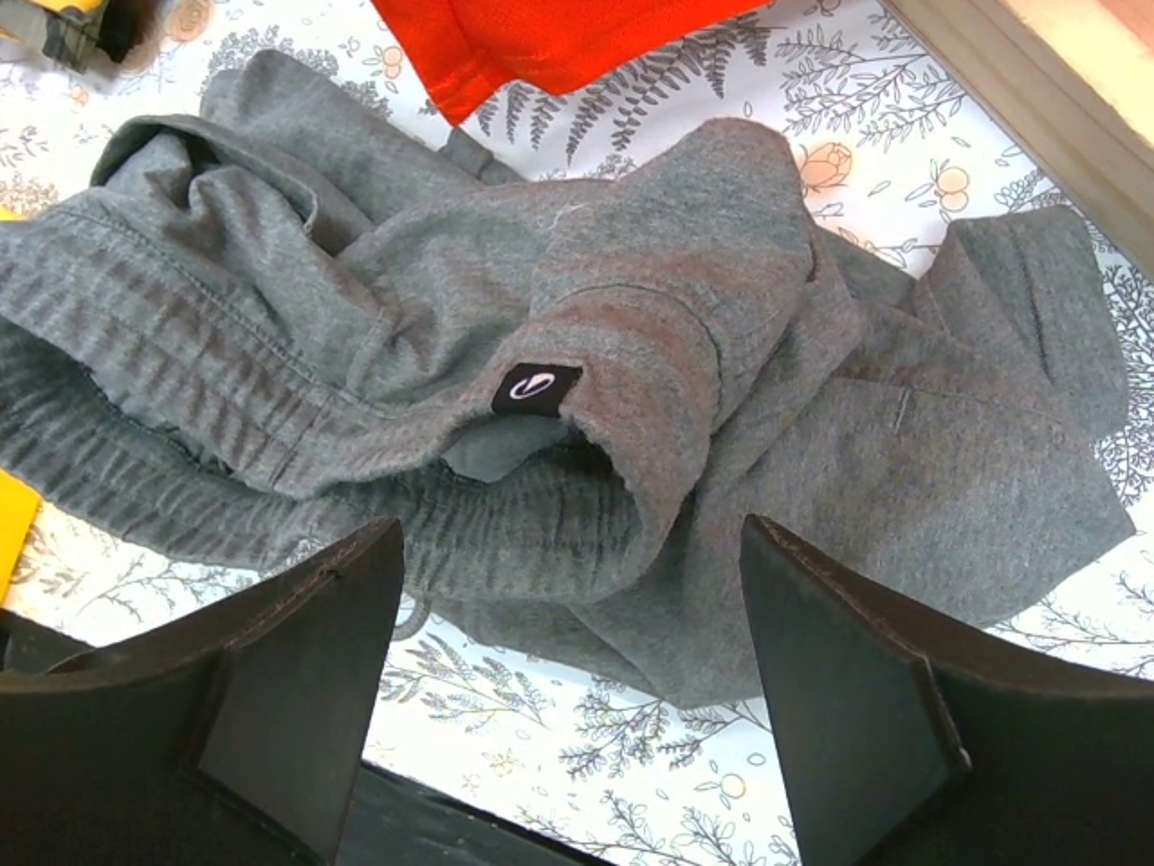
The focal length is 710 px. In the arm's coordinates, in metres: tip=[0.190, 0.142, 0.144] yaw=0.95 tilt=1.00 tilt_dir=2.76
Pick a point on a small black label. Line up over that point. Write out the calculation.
Small black label: at (534, 388)
Spot straight below the gripper: (632, 525)
Offset right in the image ≈ -0.010 m
Offset up in the image ≈ 0.031 m
Image right, in the arm's axes = (cos(yaw), sin(yaw)) = (cos(0.95), sin(0.95)) = (0.582, 0.813)
Image up, in the arm's axes = (-sin(yaw), cos(yaw)) = (-0.813, 0.582)
Move = offset right × image right + offset up × image up = -0.010 × (0.582, 0.813) + 0.031 × (-0.813, 0.582) = (-0.031, 0.010) m
New position = tip + move = (0.190, 0.142) + (-0.031, 0.010) = (0.159, 0.152) m
Distance to move = √((-0.031)² + 0.010²) = 0.033 m
Lined up to begin with (within 0.02 m)? 0.033 ≥ 0.02, so no
